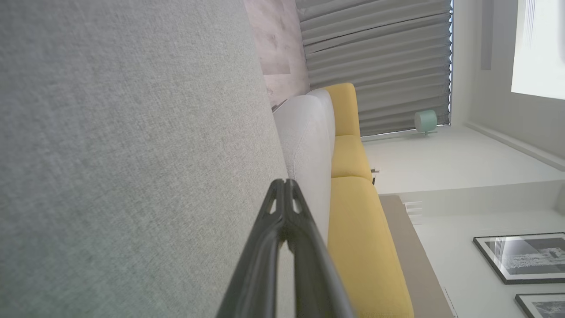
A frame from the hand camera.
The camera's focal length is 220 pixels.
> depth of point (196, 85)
17.3 cm
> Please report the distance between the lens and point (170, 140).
14.1 cm
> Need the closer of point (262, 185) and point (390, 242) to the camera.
point (262, 185)
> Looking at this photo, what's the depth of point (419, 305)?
101.8 cm
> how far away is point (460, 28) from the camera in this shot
275.4 cm
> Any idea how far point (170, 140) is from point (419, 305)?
134.0 cm
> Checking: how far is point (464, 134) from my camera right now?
284.6 cm
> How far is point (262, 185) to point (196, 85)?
13.6 cm
